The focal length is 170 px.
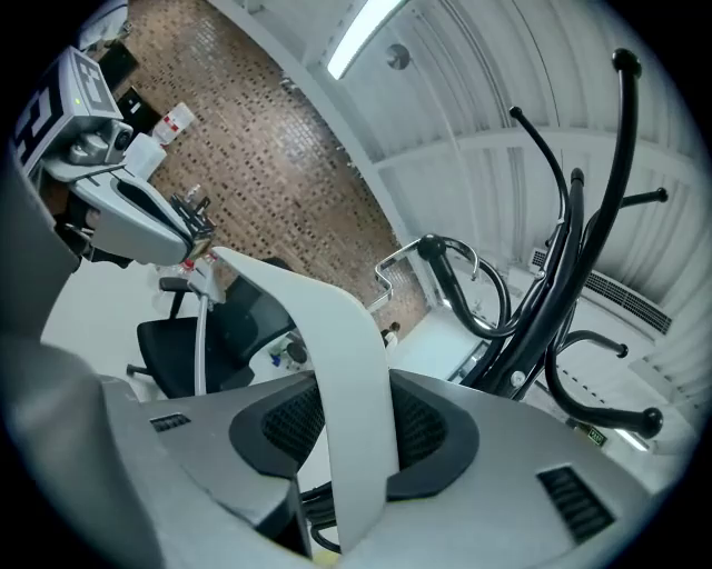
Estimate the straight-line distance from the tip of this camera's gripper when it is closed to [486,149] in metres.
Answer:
2.731

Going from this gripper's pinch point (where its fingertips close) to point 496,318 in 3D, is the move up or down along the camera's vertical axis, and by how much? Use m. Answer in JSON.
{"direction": "down", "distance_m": 1.008}

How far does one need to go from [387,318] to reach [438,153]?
456.7 centimetres

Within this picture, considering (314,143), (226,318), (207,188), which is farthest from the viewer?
(314,143)

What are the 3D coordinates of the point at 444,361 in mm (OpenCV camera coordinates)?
(3072, 2695, 4927)

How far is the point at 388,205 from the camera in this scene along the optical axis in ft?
11.784

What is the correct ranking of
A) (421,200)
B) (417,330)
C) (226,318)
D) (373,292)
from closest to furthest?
(226,318) → (421,200) → (373,292) → (417,330)

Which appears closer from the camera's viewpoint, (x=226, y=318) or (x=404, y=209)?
(x=226, y=318)

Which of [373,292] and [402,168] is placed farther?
[373,292]

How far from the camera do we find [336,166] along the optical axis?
9.217 ft

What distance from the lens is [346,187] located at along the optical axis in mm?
3069

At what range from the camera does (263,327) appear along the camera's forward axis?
1.307m

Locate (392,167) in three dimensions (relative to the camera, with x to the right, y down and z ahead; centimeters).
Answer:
(83.5, -238.3, 310.4)

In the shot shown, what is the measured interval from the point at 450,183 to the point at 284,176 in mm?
2796

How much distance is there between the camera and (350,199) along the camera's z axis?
10.543 ft

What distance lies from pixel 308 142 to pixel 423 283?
15.946 feet

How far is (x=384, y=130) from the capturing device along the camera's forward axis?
7.970 feet

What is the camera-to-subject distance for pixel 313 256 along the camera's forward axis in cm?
334.9

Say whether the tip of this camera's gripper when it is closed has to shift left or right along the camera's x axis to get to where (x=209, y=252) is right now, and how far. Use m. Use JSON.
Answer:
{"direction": "left", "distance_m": 2.439}

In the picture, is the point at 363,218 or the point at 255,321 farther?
the point at 363,218

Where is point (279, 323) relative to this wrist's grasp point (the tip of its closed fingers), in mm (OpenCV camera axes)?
(-587, 300, 1201)

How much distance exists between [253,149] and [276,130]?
1.669 feet

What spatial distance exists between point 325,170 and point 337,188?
40.4 centimetres

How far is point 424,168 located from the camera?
252.9cm

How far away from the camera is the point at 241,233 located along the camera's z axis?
257.1cm

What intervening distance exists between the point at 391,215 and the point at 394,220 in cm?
16.9

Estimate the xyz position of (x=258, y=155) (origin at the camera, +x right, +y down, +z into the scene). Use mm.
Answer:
(-1531, -2069, 2184)
